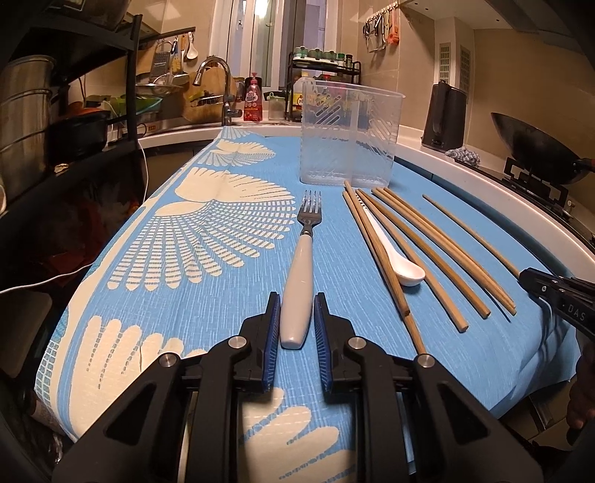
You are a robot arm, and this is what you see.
* **less depth (pixel (x=222, y=124) vs pixel (x=367, y=266)):** pixel (x=367, y=266)
* **the fork near (x=301, y=268) depth estimate:** 15 centimetres
* **Distance (pixel (x=222, y=124), the fork near (x=301, y=268)):** 116 centimetres
* **direct distance pixel (x=198, y=76)–pixel (x=338, y=265):** 107 centimetres
* **pixel (x=198, y=76) depth estimate:** 75 centimetres
* **pixel (x=217, y=359) depth from viewpoint:** 7 centimetres
* **far object pixel (x=307, y=298) vs pixel (x=338, y=265):** pixel (x=338, y=265)
* **depth to pixel (x=318, y=402):** 8 centimetres
